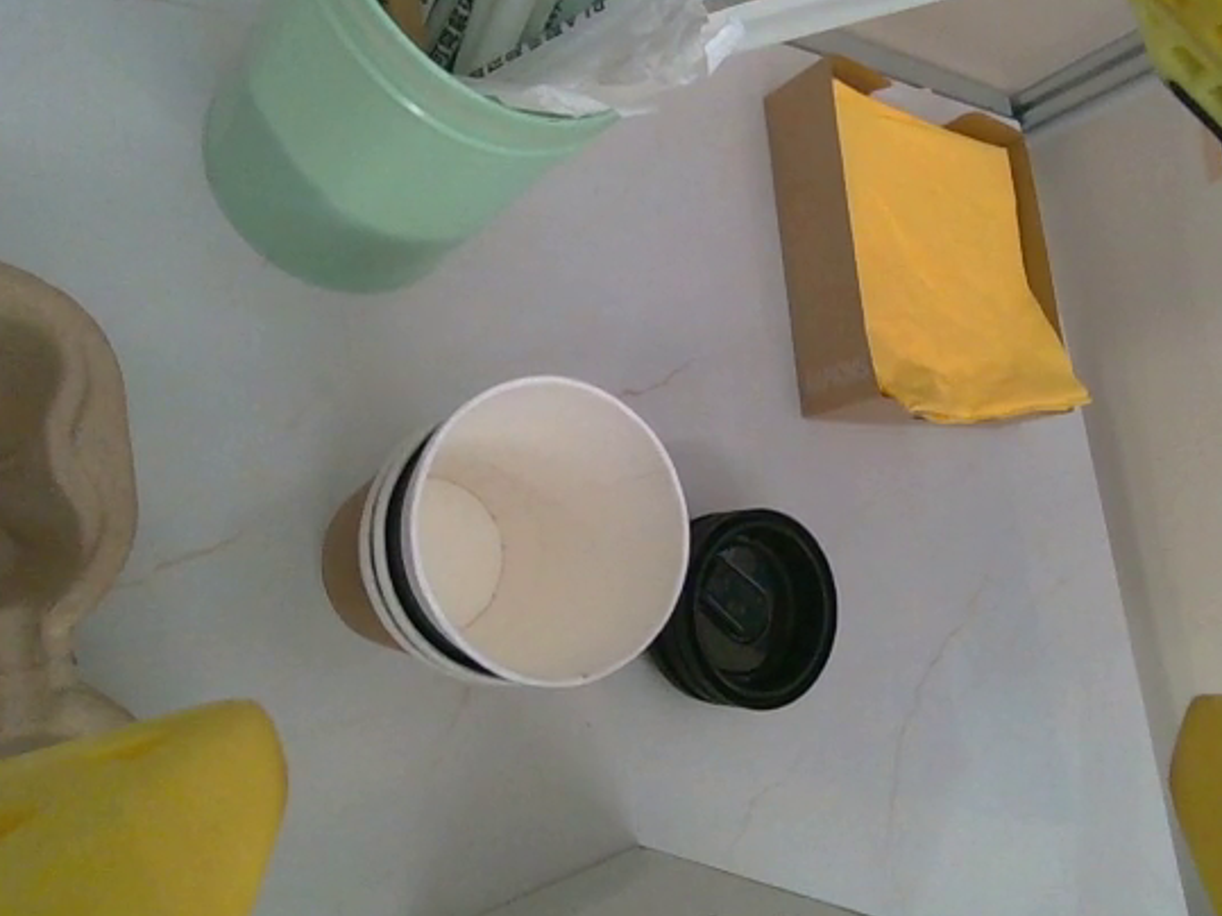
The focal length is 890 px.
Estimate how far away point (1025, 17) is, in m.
0.680
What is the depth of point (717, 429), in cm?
47.4
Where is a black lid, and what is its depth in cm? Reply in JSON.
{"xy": [747, 640], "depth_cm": 41.9}
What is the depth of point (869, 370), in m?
0.478
